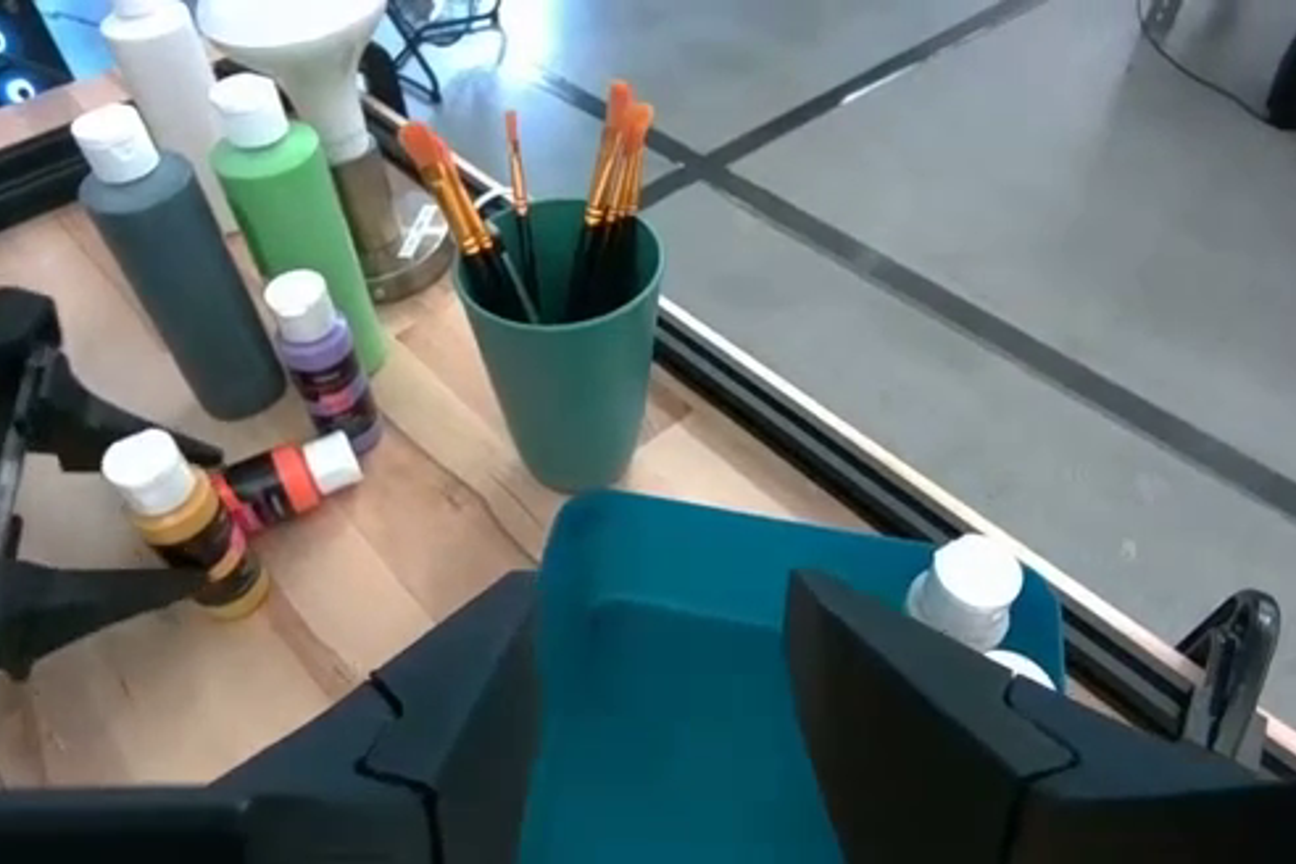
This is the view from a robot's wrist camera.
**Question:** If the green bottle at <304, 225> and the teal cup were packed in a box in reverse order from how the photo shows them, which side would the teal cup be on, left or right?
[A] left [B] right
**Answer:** [A] left

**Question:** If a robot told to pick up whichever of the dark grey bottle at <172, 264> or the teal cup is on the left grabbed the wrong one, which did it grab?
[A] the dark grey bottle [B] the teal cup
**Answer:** [B] the teal cup

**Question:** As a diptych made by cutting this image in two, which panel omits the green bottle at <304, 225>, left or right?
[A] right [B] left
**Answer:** [A] right

